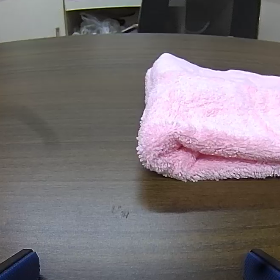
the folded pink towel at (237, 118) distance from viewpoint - 21.9 cm.
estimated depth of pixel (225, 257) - 14.9 cm.
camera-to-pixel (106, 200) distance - 18.6 cm.
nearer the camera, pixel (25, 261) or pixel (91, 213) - Pixel (25, 261).
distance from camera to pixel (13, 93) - 33.4 cm.
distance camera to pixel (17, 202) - 18.5 cm.
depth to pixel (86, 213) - 17.7 cm.
